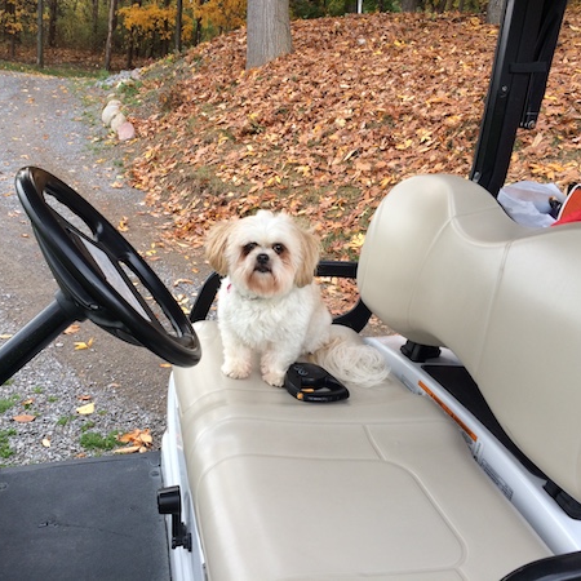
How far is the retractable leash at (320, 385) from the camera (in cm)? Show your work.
Opposite edges: (283, 383), (349, 393)
Physical size: about 22.9 cm
Size in the image = sqrt((349 - 283)^2 + (393 - 383)^2) = 67 px
Focal length: about 590 px
Depth = focal length * physical size / size in the image = 590 * 22.9 / 67 = 201.7 cm
